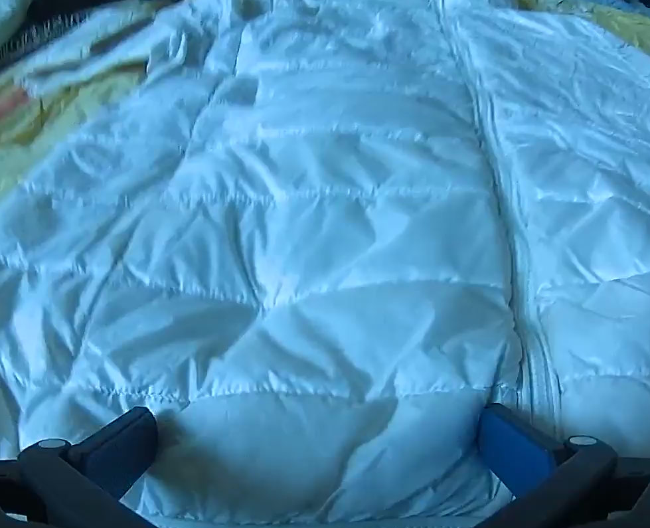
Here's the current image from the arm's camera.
- From the camera, how far is the spot at (90, 194)?
a: 116.1 centimetres
b: 69.5 centimetres
c: 24.9 centimetres
d: 41.7 centimetres
- c
- Of the spot at (106, 259) and the spot at (531, 182), which lies nearer to the camera?
a: the spot at (531, 182)
b: the spot at (106, 259)
- b
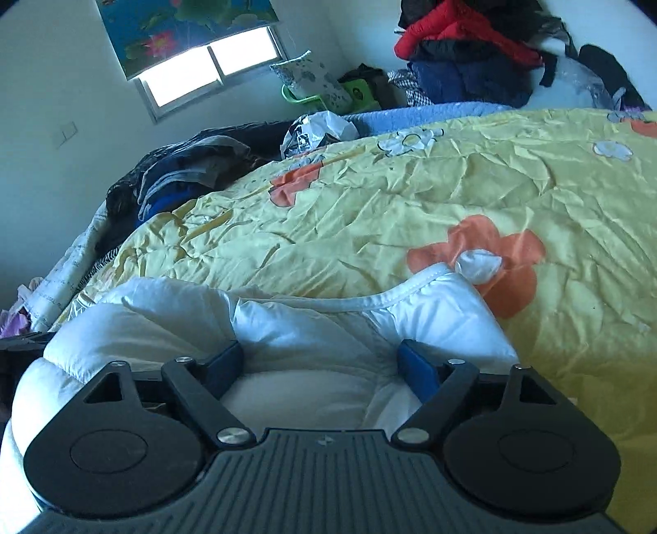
- From the camera, how far is the spot at (147, 204)?
a: 93.2 centimetres
b: 61.4 centimetres
- b
- Of the spot at (253, 19) and the spot at (171, 242), which lies nearer to the camera?
a: the spot at (171, 242)
b: the spot at (253, 19)
- a
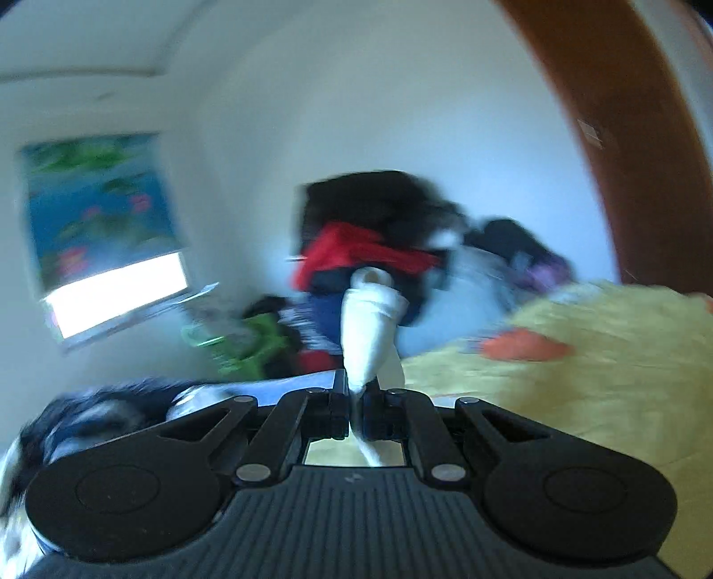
- From the camera, how far is the spot at (331, 63)?
a: 383.7 centimetres
b: 182.6 centimetres
c: 556.2 centimetres
d: 264.7 centimetres
- b
- Of the spot at (227, 114) and the spot at (494, 312), which lies nearer to the camera?
a: the spot at (227, 114)
b: the spot at (494, 312)
- b
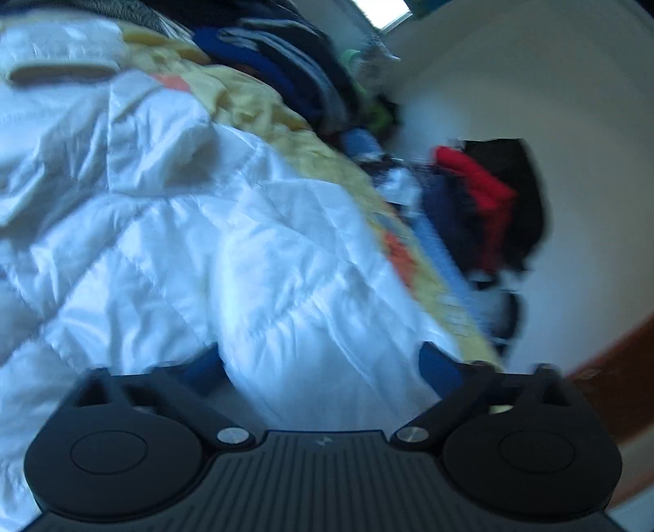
- From the camera, how far is the spot at (97, 78)?
a: 18.7 centimetres
b: 26.8 centimetres
c: 13.1 centimetres
- c
- Of the spot at (153, 319) and the spot at (362, 17), which lies nearer to the camera?
a: the spot at (362, 17)
b: the spot at (153, 319)
- b
